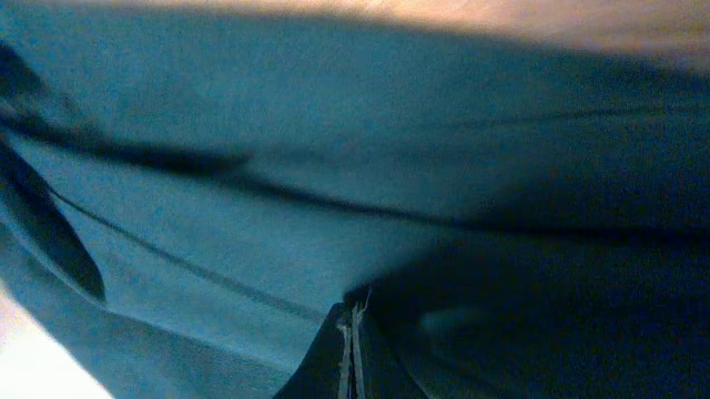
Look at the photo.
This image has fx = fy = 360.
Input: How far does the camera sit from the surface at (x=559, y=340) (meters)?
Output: 0.091 meters
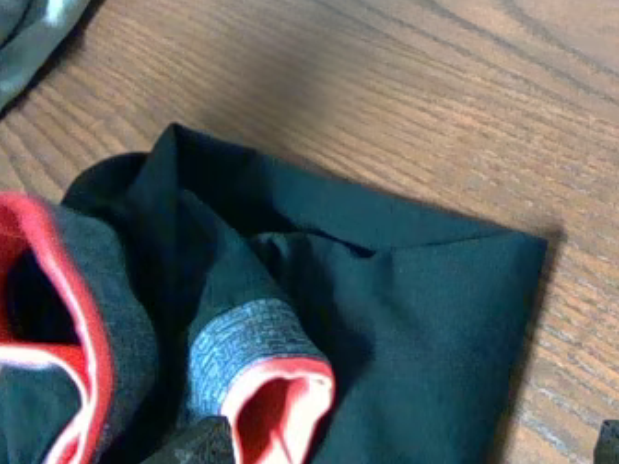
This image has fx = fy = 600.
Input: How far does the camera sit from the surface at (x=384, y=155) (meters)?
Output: 0.308 meters
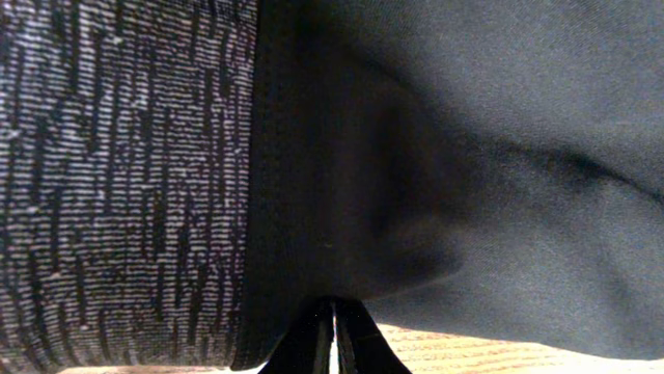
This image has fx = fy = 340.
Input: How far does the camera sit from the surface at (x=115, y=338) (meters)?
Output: 0.066 meters
